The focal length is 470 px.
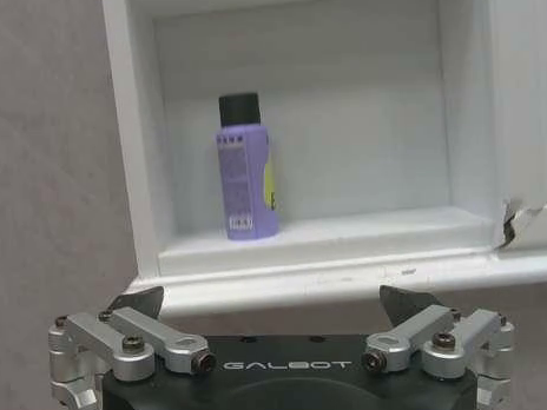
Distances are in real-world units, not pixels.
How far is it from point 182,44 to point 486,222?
310 mm

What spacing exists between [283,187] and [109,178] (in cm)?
17.4

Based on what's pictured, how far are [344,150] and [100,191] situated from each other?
24.5 cm

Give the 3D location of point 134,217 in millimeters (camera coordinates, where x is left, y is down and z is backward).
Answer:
(108, 10, -356)

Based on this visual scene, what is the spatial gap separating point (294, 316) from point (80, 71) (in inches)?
12.68

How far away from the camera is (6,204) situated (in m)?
0.456

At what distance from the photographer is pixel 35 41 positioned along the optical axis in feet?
1.424

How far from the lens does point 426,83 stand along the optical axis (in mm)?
443

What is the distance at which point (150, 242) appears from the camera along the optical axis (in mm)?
359

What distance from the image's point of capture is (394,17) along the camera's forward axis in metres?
0.435

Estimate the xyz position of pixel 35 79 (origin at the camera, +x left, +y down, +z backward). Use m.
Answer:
(0.236, -0.125, -0.440)

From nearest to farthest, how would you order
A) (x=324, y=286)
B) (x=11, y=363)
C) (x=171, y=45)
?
(x=324, y=286)
(x=171, y=45)
(x=11, y=363)

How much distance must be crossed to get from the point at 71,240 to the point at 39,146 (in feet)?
0.329

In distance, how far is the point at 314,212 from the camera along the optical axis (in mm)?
460

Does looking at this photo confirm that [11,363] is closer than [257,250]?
No

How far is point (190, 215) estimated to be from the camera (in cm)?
45.0

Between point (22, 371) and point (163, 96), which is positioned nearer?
point (163, 96)

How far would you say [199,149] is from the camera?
448 millimetres

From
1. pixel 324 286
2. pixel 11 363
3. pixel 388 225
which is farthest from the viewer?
pixel 11 363

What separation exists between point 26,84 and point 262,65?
0.235m

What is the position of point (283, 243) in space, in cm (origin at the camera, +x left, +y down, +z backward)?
(-0.7, 3.0, -36.3)

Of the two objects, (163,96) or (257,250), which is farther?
(163,96)

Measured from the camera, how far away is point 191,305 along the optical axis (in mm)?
341
